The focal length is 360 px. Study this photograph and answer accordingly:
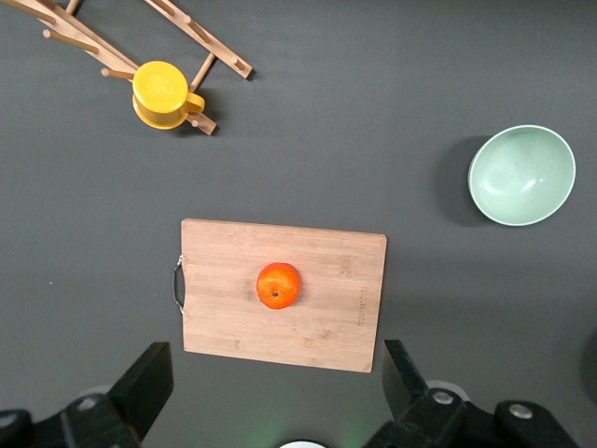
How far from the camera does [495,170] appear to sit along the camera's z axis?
1.733 feet

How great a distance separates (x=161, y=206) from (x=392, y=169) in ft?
1.240

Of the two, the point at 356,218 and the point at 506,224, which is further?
the point at 356,218

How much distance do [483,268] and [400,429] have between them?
1.798 feet

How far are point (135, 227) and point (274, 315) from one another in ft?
0.919

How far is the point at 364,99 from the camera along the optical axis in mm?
534

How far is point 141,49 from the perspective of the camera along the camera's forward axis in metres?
0.551

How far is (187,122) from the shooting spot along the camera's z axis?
568 mm

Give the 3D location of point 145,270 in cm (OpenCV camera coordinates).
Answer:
(-27.0, 7.3, 62.7)

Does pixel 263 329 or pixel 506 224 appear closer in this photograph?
pixel 506 224

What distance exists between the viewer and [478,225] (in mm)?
554

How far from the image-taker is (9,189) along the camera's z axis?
0.622m

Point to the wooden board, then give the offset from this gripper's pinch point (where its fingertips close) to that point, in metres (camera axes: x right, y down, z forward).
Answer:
(317, 327), offset (0.038, 0.103, 0.439)

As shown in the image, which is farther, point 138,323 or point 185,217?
point 138,323

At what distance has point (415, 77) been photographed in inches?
20.49

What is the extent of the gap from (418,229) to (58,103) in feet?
2.014

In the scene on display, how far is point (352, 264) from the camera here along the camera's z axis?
0.574 m

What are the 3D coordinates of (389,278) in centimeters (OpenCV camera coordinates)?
(14.3, 8.2, 58.5)
